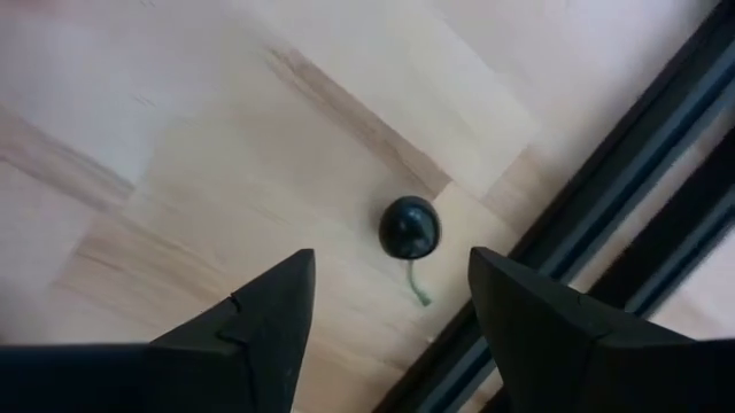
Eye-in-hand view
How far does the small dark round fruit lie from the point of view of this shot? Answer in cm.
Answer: That's 14.5 centimetres.
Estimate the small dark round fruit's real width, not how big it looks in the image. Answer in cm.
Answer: I'd estimate 2.4 centimetres.
